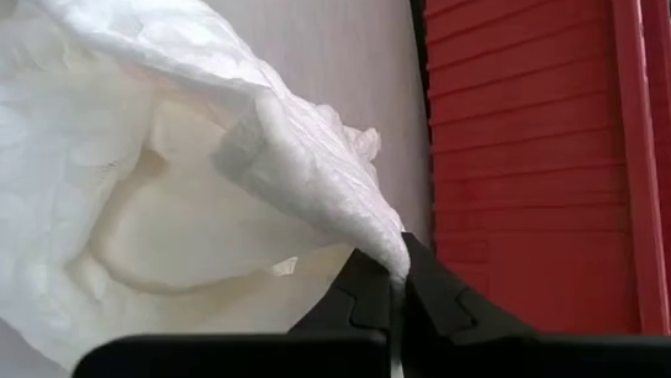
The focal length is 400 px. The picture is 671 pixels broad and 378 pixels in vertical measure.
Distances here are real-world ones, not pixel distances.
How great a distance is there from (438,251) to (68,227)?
346mm

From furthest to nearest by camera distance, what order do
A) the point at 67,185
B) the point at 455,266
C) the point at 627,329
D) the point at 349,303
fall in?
the point at 455,266, the point at 627,329, the point at 67,185, the point at 349,303

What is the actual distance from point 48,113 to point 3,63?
22 mm

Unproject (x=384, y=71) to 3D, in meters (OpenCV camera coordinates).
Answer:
(0.053, -0.128, 0.432)

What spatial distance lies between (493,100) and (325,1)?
187 millimetres

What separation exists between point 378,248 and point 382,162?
1.080 ft

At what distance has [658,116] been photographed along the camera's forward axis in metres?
0.486

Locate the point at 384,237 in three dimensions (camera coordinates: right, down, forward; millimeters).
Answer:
(11, 11, 88)

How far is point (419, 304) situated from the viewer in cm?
7.1

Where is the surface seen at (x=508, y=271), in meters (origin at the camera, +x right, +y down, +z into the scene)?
(0.160, 0.075, 0.362)

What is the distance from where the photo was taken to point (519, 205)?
0.356 metres

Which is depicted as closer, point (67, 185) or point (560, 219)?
point (67, 185)

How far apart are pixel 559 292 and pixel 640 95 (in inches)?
6.54

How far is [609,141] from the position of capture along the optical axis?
0.305m

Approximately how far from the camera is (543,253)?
0.340m

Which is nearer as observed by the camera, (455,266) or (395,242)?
(395,242)

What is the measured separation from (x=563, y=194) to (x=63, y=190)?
1.126ft

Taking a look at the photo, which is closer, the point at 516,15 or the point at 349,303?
the point at 349,303

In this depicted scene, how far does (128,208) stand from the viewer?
164 mm

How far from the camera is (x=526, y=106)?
357mm

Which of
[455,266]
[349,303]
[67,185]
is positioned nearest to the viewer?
[349,303]

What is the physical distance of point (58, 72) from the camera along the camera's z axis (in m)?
0.147

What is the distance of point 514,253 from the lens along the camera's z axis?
35.9 cm
